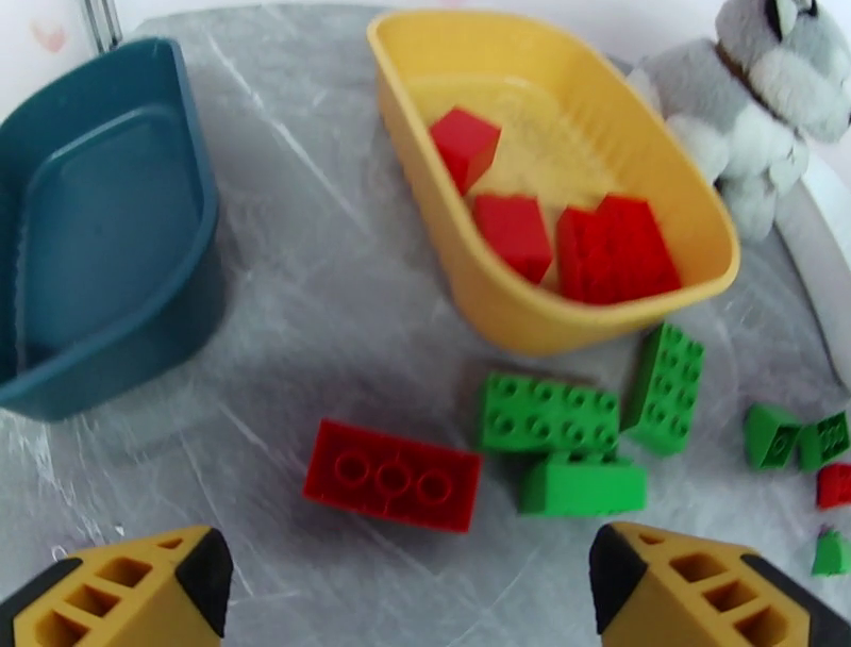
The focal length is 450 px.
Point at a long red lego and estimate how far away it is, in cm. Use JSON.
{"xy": [391, 475], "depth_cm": 16.5}
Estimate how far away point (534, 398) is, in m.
0.18
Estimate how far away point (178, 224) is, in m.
0.22
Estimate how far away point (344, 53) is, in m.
0.31
